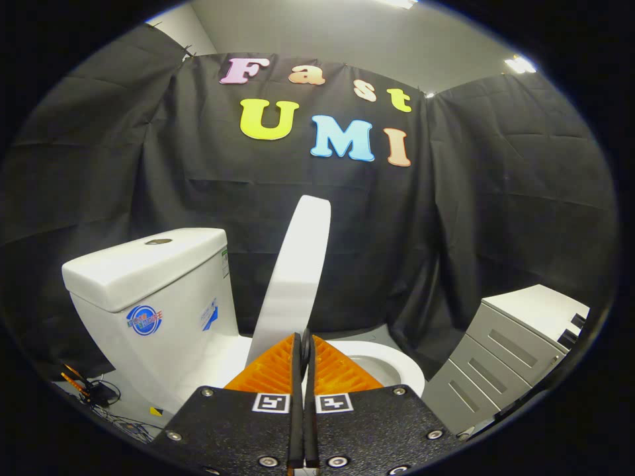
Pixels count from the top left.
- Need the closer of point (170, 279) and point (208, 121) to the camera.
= point (170, 279)
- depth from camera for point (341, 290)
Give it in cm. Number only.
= 120.9
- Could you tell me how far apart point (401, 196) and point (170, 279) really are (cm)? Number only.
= 126.4
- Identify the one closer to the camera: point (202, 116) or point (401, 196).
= point (202, 116)
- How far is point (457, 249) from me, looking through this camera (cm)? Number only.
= 100.9
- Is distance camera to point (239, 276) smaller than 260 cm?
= Yes.
